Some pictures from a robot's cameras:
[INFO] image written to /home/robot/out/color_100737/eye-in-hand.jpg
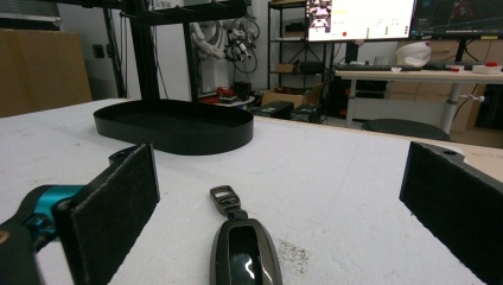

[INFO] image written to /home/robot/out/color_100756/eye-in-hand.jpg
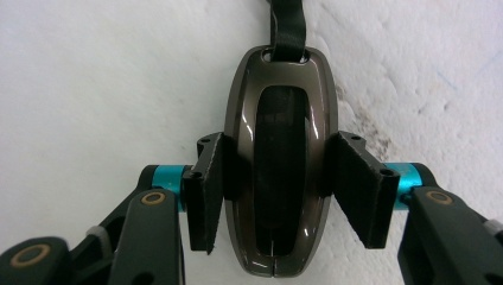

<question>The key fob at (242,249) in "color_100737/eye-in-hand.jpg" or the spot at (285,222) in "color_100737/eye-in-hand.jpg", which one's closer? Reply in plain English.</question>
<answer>Looking at the spot at (285,222) in "color_100737/eye-in-hand.jpg" and the key fob at (242,249) in "color_100737/eye-in-hand.jpg", the camera sits closer to the key fob at (242,249) in "color_100737/eye-in-hand.jpg".</answer>
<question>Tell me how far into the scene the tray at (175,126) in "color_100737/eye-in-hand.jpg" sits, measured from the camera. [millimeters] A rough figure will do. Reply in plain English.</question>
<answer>From where the picture was taken, the tray at (175,126) in "color_100737/eye-in-hand.jpg" is about 457 mm away.</answer>
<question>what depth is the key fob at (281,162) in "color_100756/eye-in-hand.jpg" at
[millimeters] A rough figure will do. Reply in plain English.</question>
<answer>The key fob at (281,162) in "color_100756/eye-in-hand.jpg" sits 87 mm from the camera.</answer>
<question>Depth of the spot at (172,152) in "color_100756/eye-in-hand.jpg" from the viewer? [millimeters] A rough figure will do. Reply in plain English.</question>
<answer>Judging by eye, the spot at (172,152) in "color_100756/eye-in-hand.jpg" is 117 mm from the camera.</answer>
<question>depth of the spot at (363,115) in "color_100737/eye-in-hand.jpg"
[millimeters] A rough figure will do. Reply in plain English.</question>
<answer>The estimated depth of the spot at (363,115) in "color_100737/eye-in-hand.jpg" from the camera is 1895 mm.</answer>
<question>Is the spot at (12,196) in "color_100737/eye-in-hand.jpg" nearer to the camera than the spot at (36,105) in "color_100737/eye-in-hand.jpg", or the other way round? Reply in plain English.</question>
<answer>Comparing the spot at (36,105) in "color_100737/eye-in-hand.jpg" and the spot at (12,196) in "color_100737/eye-in-hand.jpg", the smaller distance from the camera belongs to the spot at (12,196) in "color_100737/eye-in-hand.jpg".</answer>
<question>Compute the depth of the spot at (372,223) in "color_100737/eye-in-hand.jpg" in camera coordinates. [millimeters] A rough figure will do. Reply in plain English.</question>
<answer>The spot at (372,223) in "color_100737/eye-in-hand.jpg" lies at roughly 207 mm from the camera.</answer>
